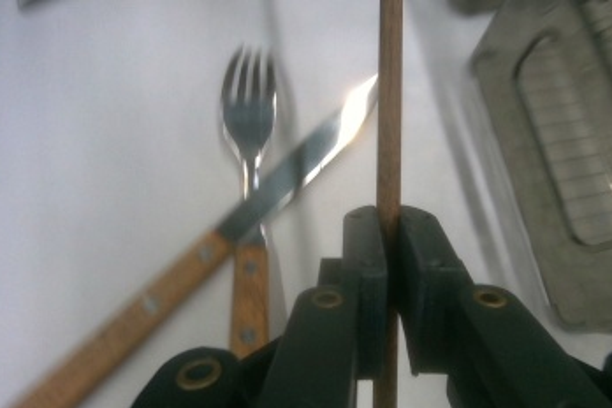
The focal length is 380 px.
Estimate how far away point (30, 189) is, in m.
0.165
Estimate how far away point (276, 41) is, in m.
0.199
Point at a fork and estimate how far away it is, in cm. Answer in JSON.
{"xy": [248, 90], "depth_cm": 17.4}
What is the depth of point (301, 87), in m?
0.193
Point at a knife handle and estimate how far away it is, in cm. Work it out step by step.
Position in the image: (69, 382)
Edges: (107, 323), (132, 350)
Apparent size = √((132 − 107)² + (350 − 323)²) = 37 px
True size ≈ 1.4 cm
Depth = focal length × true size ÷ apparent size = 380 × 1.4 ÷ 37 = 14.4 cm
